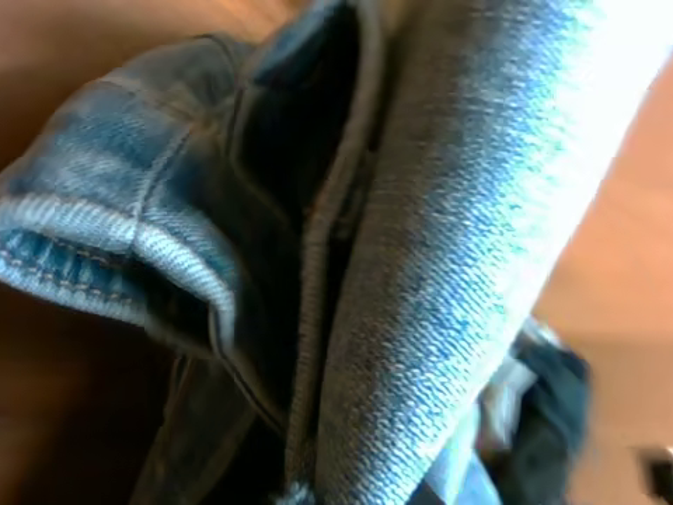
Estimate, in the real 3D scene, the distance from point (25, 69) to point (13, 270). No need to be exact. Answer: Around 2 in.
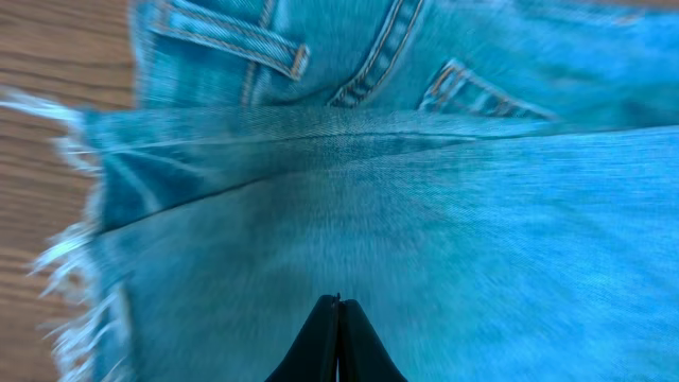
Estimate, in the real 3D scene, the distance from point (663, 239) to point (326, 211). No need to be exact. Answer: Around 7 in.
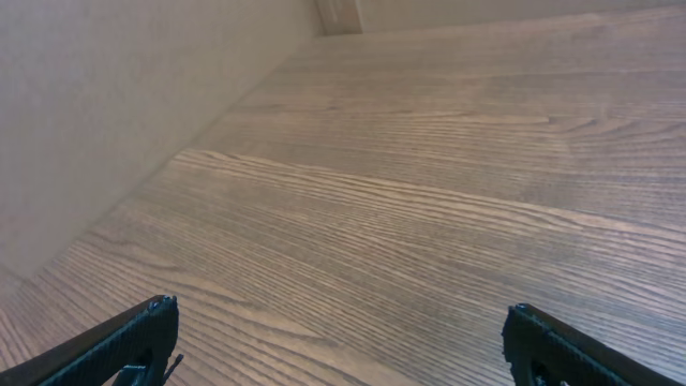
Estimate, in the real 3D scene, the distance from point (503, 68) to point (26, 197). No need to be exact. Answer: Around 23 in.
